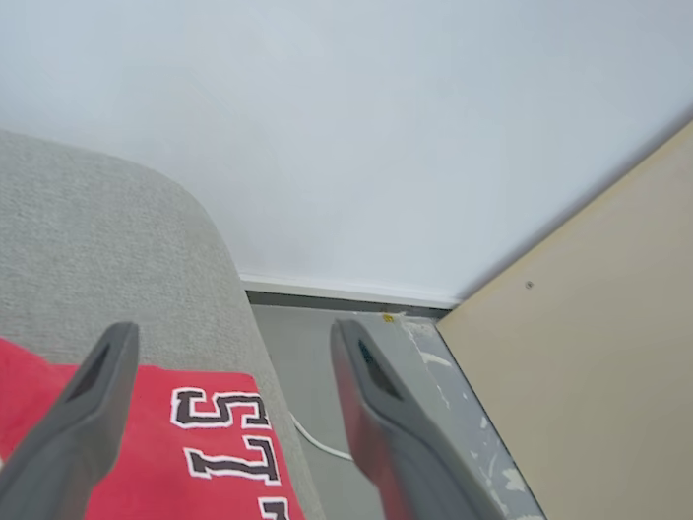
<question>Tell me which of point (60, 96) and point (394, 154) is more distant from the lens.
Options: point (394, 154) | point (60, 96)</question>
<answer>point (394, 154)</answer>
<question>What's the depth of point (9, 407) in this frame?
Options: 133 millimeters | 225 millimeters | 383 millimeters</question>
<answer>133 millimeters</answer>
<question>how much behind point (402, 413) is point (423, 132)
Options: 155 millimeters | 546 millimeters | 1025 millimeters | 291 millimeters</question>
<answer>546 millimeters</answer>
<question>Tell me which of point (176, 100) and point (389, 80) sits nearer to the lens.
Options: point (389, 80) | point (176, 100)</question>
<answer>point (176, 100)</answer>
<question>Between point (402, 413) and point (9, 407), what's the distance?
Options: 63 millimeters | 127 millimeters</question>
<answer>127 millimeters</answer>
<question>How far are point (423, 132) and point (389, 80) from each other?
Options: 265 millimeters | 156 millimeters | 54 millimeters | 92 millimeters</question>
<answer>92 millimeters</answer>
